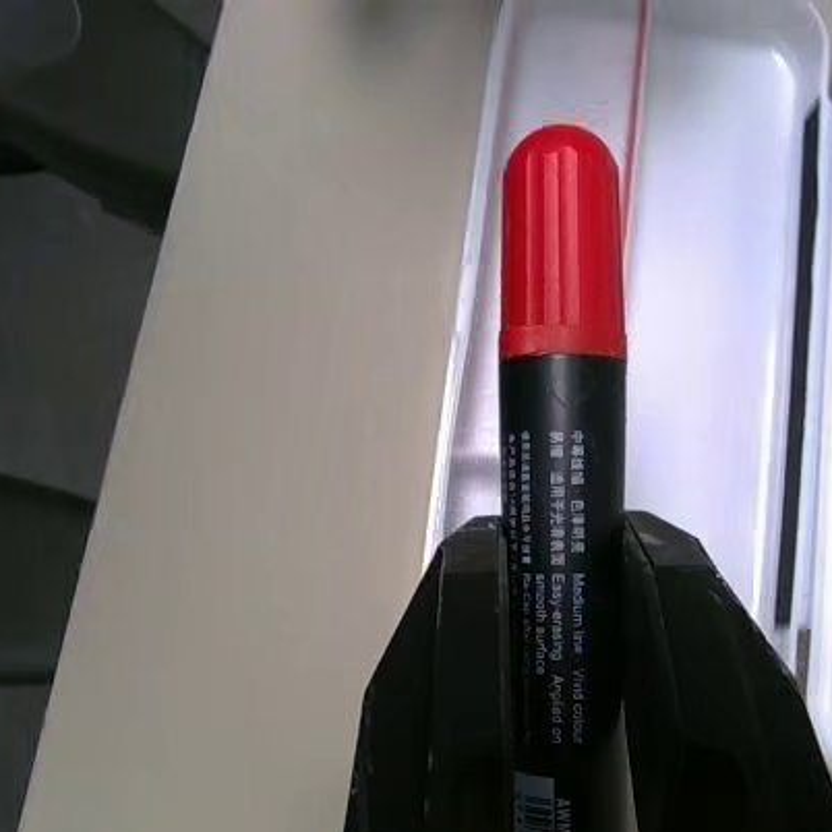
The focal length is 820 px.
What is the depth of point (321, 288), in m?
0.204
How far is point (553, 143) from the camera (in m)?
0.113
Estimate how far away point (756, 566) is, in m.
0.197
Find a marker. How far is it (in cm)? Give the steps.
Position in the image: (561, 278)
Edges: (503, 506), (621, 506)
Apparent size = 621 - 503 = 118 px
Real size: about 1.6 cm
Distance from the camera = focal length * real size / apparent size = 820 * 1.6 / 118 = 11.1 cm
